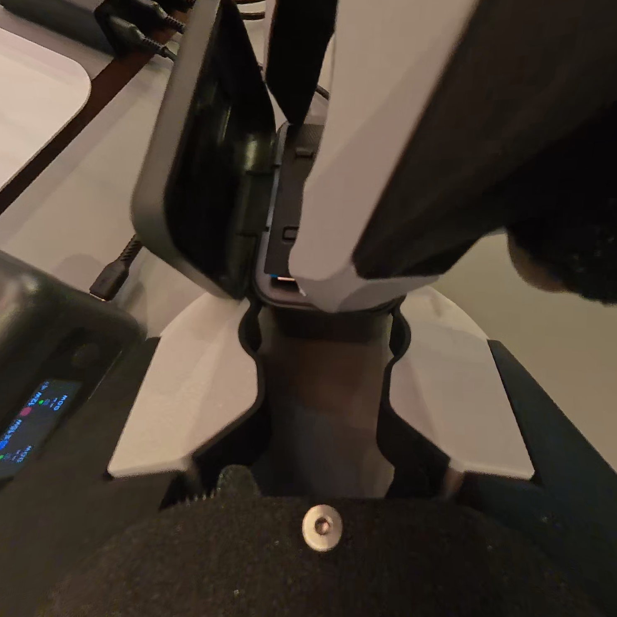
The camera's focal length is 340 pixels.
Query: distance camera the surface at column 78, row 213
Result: 17.5 cm.
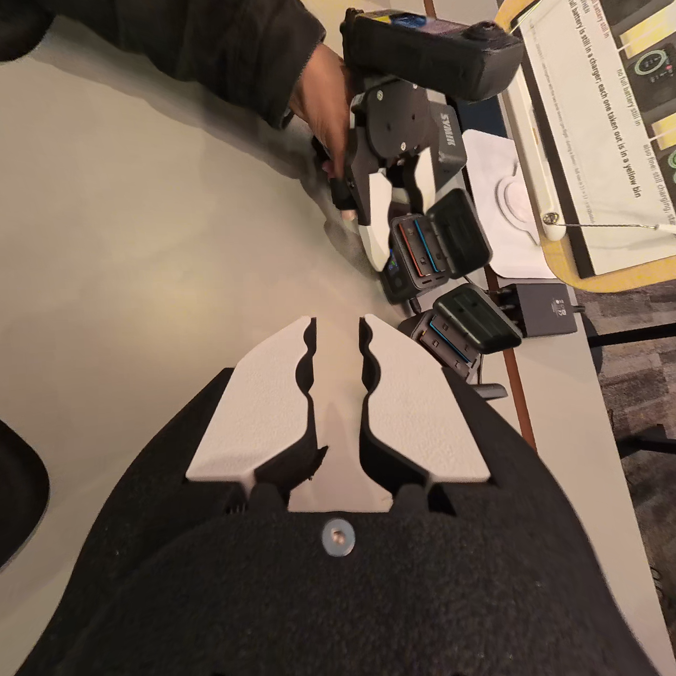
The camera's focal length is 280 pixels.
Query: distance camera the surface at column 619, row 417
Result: 149.0 cm.
